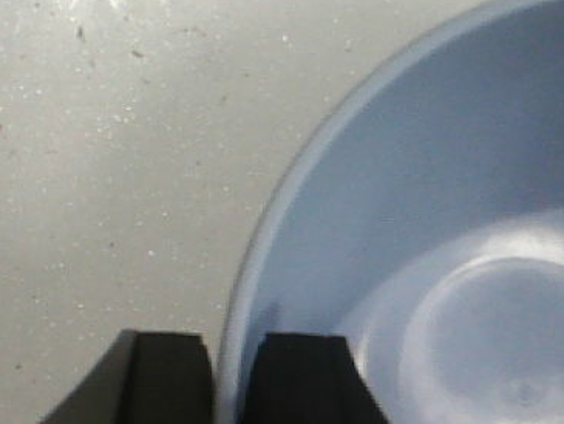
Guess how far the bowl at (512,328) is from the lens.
Measured from the camera, the bowl at (512,328) is 16.4 centimetres away.

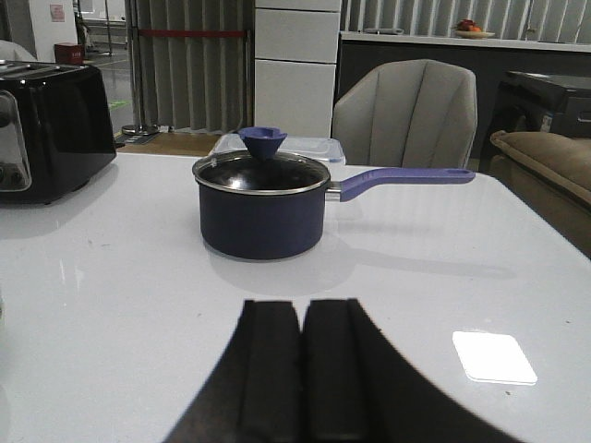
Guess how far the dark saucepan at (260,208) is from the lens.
Measured from the camera, the dark saucepan at (260,208) is 50.9 centimetres away.

